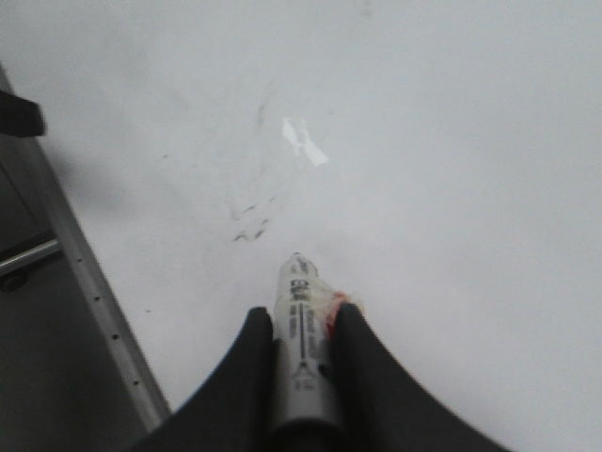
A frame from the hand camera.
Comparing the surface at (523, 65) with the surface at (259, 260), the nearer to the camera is the surface at (523, 65).
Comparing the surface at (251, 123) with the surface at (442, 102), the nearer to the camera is the surface at (442, 102).
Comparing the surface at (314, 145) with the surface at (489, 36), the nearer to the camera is the surface at (489, 36).
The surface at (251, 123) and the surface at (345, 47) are 0.063 m apart.
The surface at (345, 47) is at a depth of 0.226 m.
